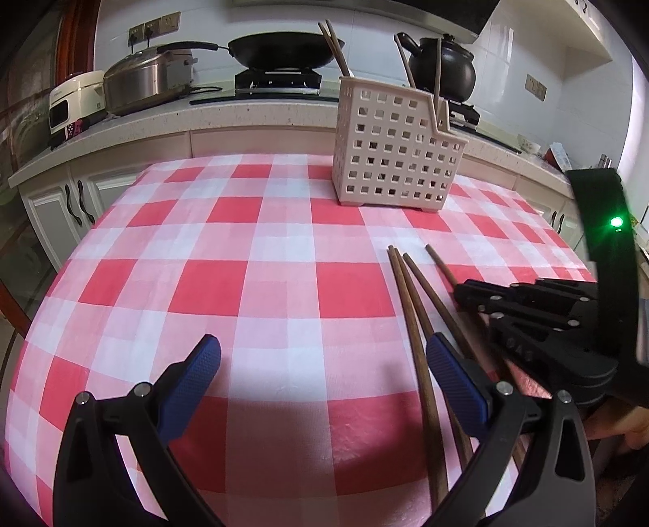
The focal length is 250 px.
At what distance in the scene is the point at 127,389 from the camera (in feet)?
0.353

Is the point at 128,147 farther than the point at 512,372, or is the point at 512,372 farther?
the point at 128,147

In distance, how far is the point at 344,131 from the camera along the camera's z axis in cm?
23.9

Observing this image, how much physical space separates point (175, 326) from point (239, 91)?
568 mm

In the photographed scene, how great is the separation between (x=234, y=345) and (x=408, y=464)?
0.418ft

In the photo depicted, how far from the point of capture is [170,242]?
8.33 inches

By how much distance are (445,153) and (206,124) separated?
367 mm

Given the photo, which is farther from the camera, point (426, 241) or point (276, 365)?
point (426, 241)

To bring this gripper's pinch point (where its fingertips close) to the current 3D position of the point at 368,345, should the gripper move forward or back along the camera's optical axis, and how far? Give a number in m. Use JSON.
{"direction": "forward", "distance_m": 0.026}

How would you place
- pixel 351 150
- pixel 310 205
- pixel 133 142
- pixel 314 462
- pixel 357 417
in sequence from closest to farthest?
pixel 314 462 < pixel 357 417 < pixel 351 150 < pixel 310 205 < pixel 133 142

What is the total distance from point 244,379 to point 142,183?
364 mm

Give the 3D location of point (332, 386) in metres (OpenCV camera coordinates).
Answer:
(0.005, 0.070, 0.134)

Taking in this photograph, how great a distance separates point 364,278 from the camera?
0.663 feet

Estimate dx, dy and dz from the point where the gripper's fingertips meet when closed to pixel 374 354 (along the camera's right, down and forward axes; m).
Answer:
(0.033, 0.021, 0.021)

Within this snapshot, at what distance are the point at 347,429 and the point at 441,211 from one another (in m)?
0.295

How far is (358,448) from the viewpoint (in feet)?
0.351

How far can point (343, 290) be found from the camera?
190 millimetres

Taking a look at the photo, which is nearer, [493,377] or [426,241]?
[493,377]

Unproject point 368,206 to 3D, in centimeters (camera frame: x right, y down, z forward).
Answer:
(5.4, -7.3, 29.2)

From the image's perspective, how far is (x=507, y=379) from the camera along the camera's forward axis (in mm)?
136

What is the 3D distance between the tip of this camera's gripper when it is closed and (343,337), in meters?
0.034

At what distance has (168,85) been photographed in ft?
1.548

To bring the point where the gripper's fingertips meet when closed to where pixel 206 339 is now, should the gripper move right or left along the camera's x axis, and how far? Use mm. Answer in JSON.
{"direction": "left", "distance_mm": 55}

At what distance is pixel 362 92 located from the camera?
0.195m

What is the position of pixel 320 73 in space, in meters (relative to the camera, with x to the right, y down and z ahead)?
(-0.011, -0.721, 0.733)

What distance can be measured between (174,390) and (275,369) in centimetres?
7.5

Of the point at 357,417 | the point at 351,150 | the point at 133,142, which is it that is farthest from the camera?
the point at 133,142
